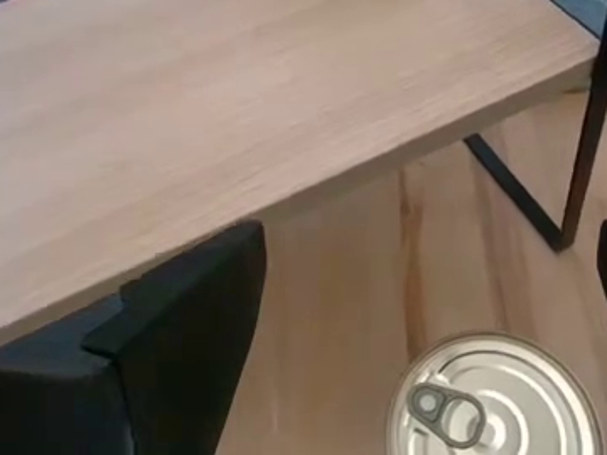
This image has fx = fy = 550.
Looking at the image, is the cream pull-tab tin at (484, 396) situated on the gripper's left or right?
right
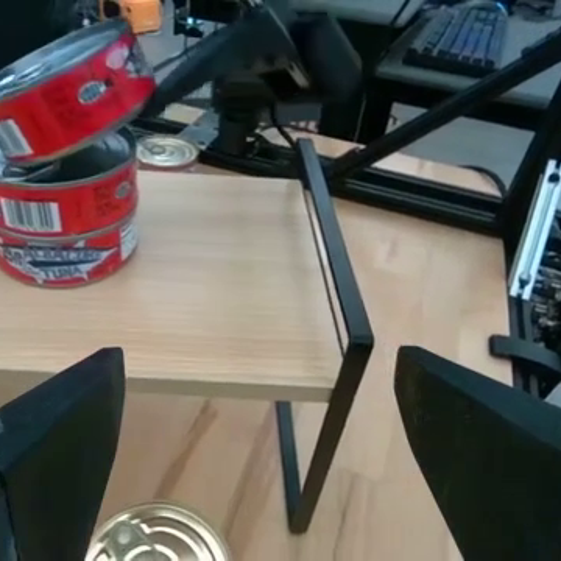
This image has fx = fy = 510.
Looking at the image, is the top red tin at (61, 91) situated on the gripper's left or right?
left
